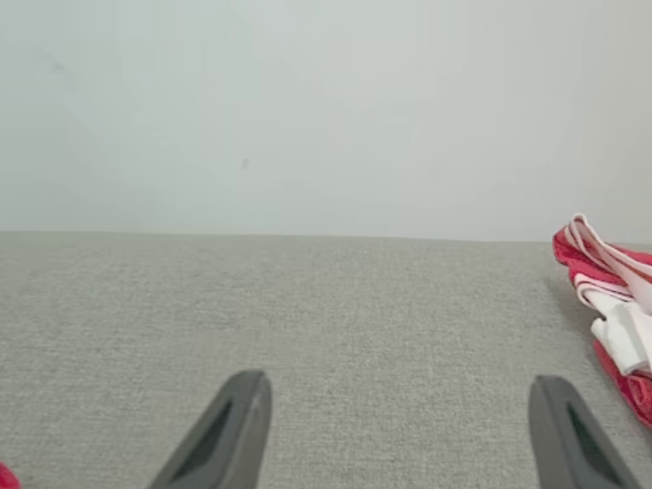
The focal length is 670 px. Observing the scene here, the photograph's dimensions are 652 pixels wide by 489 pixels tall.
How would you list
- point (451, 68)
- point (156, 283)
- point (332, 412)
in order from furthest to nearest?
point (451, 68) > point (156, 283) > point (332, 412)

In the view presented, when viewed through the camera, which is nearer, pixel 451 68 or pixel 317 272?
pixel 317 272

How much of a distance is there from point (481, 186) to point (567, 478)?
0.563 m

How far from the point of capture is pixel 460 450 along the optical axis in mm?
242

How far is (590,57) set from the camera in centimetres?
57.0

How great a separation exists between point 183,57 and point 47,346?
1.172 ft

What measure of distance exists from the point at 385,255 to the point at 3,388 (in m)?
0.212

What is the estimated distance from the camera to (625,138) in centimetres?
59.4

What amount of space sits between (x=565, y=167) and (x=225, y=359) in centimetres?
43.0

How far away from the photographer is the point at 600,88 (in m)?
0.579

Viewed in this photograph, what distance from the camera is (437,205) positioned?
2.092 feet

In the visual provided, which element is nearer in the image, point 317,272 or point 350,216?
point 317,272

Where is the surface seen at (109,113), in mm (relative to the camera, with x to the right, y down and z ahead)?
(-191, -116, 630)

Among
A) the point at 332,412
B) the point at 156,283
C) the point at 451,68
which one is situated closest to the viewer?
the point at 332,412

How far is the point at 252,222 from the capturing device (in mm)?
663

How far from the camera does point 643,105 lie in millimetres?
581

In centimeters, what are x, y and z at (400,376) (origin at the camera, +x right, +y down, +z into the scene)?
(3.2, 5.7, 28.4)

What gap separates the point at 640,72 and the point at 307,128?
0.301 metres

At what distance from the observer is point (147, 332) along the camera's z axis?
320 millimetres

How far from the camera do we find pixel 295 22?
58.5 centimetres

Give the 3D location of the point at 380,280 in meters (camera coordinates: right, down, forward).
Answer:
(0.030, 0.020, 0.367)

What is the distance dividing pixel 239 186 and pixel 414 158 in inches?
6.60

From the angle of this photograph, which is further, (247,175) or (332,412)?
(247,175)
